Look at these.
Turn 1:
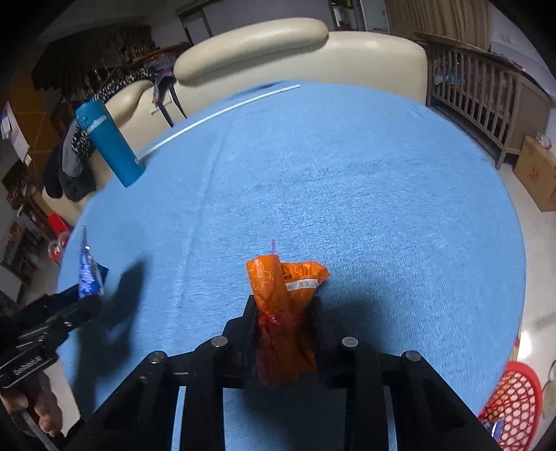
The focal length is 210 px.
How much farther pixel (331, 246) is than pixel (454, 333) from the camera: 0.069 meters.
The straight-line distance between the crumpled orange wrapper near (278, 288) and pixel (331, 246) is 0.082 meters.
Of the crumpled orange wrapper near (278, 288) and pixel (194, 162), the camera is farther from pixel (194, 162).
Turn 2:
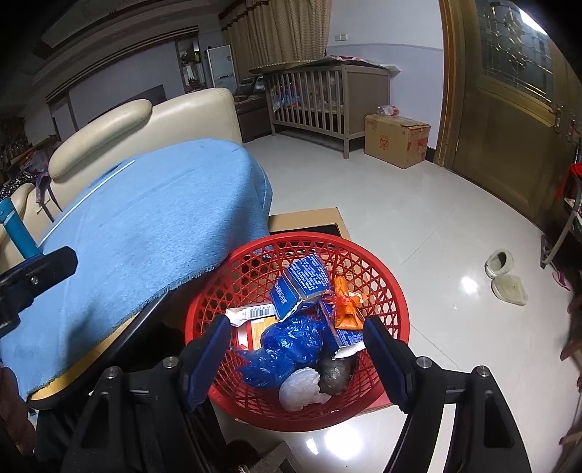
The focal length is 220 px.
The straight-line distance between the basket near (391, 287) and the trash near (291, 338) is 0.128 meters.
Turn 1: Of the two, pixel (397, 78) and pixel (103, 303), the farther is pixel (397, 78).
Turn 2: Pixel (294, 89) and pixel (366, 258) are 2.262 meters apart.
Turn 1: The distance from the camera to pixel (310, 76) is 0.528 meters.
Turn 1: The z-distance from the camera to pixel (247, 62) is 0.494 meters.
